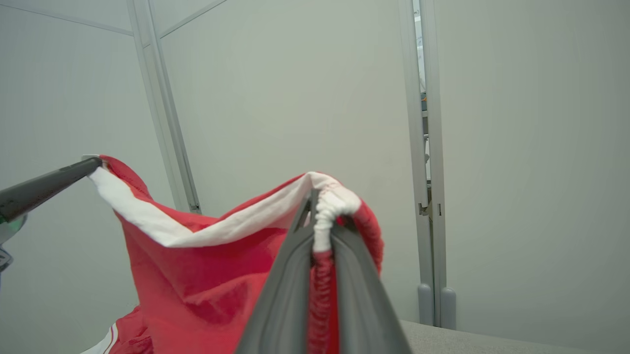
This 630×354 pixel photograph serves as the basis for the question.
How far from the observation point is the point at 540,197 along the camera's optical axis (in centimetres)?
55.4

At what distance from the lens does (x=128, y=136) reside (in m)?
0.86

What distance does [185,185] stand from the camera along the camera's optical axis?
107.5 centimetres

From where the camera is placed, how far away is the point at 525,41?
1.674ft

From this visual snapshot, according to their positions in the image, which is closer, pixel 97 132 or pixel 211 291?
pixel 211 291

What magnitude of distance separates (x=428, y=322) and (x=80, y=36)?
1.41m

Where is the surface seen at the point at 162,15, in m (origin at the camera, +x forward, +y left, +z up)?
(0.929, 0.600, 0.634)

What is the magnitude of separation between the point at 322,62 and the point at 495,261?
730 mm

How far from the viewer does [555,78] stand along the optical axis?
0.50m

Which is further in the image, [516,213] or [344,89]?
[344,89]

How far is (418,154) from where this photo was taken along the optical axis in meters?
0.67

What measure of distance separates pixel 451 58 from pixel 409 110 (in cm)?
15.3

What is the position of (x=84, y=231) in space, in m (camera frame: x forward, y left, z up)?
(0.735, 0.721, -0.172)

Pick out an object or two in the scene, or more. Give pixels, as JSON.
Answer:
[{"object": "gathered waistband", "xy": [321, 280]}]

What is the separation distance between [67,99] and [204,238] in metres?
0.92

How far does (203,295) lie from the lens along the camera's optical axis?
0.17 meters

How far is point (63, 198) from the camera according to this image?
69.0 cm

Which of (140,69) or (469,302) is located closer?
(469,302)
